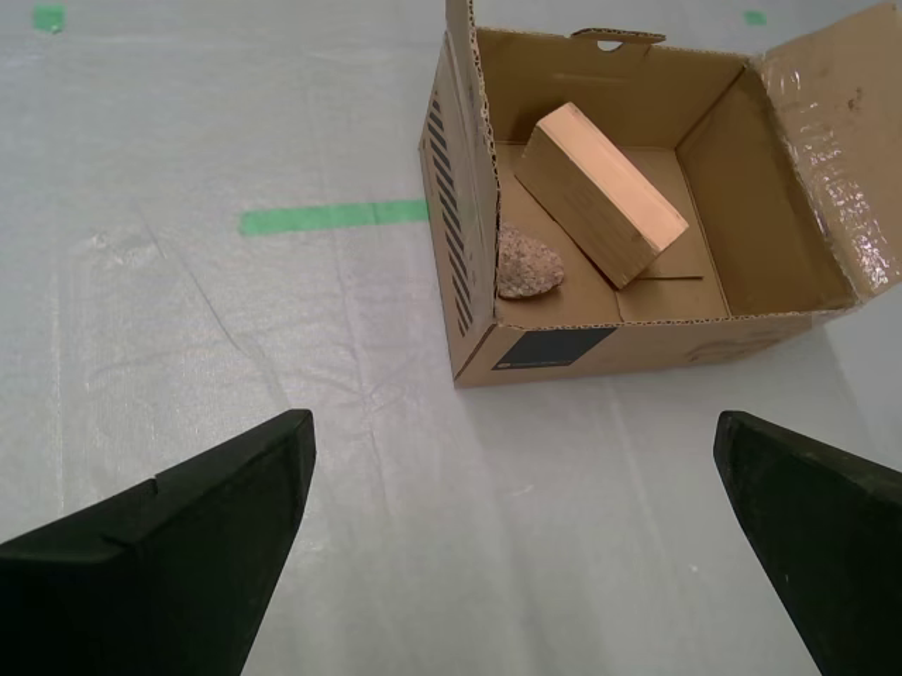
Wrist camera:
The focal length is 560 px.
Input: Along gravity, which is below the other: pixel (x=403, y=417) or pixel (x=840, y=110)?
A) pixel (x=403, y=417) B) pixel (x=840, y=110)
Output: A
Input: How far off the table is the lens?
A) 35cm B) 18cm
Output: A
